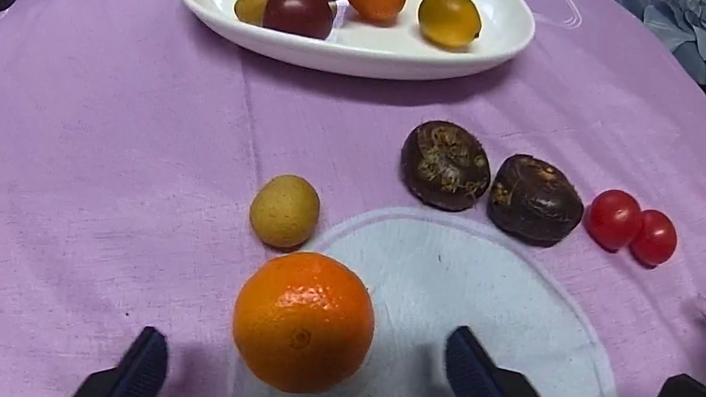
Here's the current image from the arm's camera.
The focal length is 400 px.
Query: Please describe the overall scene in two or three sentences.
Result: Several pieces of fruit rest on a purple cloth, including an orange, a small yellow-brown fruit, two dark brown rounded items and two small red ones. A white dish holding more fruit stands at the top of the view. Dark gripper fingers are visible along the lower edge.
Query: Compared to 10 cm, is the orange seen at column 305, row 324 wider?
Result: no
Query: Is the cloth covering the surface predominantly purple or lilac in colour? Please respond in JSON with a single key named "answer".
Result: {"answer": "yes"}
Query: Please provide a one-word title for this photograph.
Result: Fruit
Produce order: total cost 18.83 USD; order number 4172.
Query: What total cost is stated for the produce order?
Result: 18.83 USD
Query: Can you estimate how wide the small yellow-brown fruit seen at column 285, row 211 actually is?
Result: Around 2.9 cm, I'd say.
